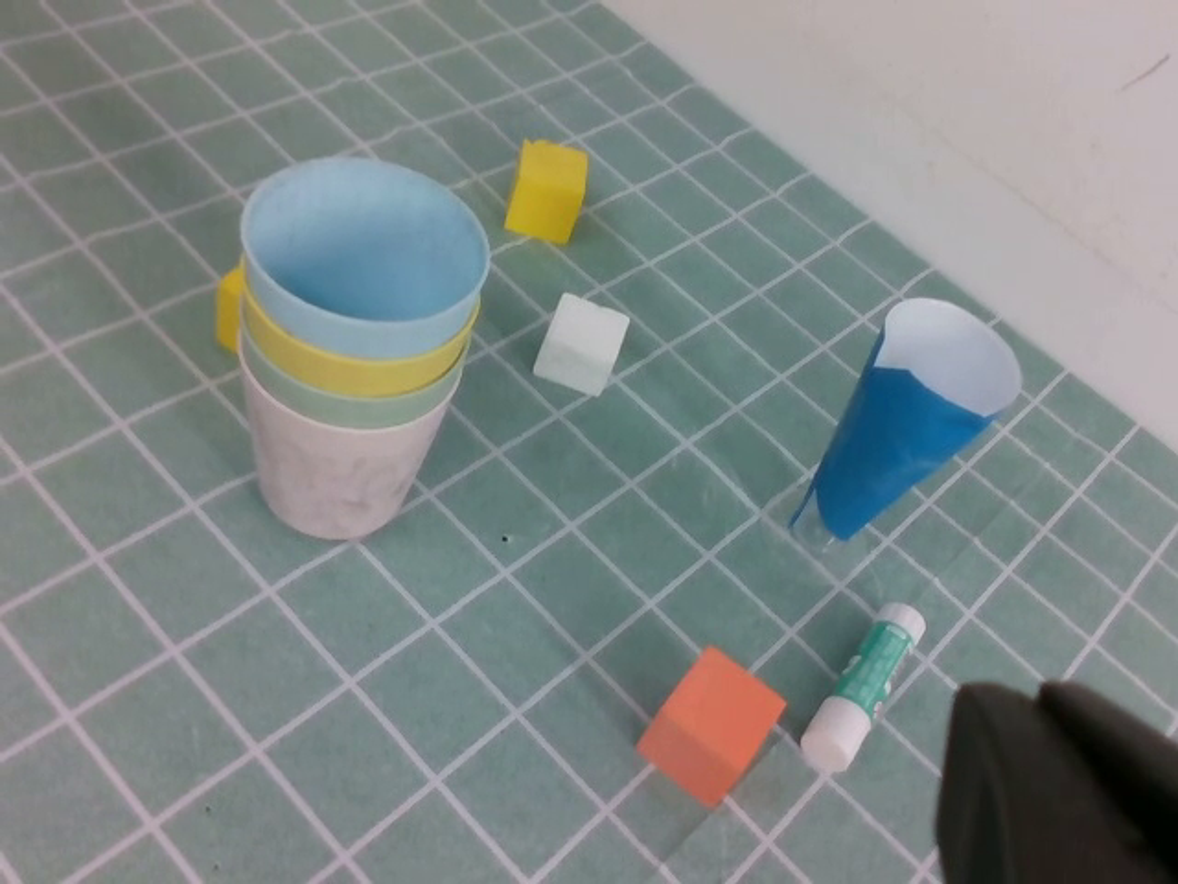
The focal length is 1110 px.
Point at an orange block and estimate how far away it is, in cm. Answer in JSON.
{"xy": [715, 726], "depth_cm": 39.1}
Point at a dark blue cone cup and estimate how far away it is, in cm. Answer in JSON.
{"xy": [900, 431], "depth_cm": 41.7}
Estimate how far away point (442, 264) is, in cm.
38.1
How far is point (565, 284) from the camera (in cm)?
56.7
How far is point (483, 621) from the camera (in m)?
0.434
